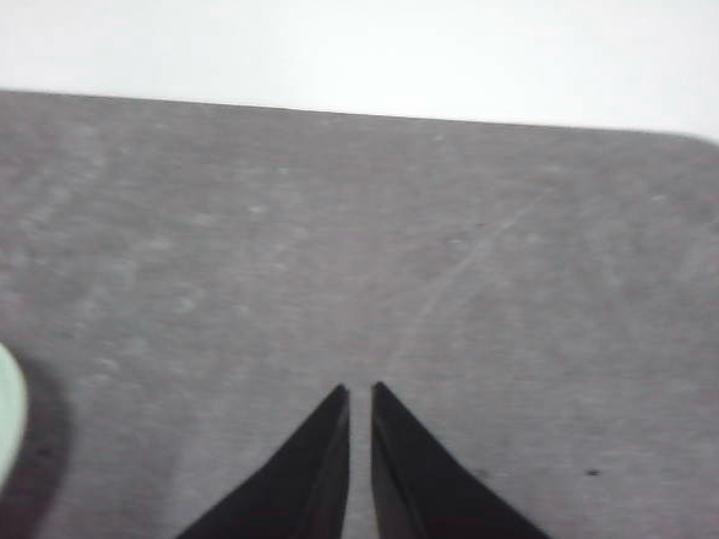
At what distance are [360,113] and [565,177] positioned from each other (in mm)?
262

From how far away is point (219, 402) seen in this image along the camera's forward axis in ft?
0.918

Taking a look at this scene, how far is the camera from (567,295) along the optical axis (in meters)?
0.390

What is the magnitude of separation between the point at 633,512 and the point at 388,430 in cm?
20.4

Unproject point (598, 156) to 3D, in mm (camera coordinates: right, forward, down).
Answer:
(276, 643, -131)

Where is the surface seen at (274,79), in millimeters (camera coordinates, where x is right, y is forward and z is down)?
(-102, 668, -230)

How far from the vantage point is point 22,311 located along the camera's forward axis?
32.7 cm

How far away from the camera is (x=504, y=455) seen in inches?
10.55

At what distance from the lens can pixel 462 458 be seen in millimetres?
264

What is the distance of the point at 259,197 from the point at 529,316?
24.8 cm

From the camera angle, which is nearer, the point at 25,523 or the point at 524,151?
the point at 25,523

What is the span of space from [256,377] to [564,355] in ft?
0.599

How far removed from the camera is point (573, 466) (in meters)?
0.265

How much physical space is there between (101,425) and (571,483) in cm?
22.2

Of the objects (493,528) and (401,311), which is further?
(401,311)

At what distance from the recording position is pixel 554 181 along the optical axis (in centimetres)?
56.6

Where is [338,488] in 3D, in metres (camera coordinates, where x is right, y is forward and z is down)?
(-0.004, 0.100, 0.040)

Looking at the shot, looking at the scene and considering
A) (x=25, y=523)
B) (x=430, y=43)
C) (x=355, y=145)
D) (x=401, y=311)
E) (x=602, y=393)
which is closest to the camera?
(x=25, y=523)

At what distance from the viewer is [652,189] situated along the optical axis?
572 millimetres

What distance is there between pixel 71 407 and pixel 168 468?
6.5 cm

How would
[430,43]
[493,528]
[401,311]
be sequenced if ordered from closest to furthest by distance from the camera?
[493,528] → [401,311] → [430,43]

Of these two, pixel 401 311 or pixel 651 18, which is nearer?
pixel 401 311

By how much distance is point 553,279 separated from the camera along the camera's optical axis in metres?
0.407
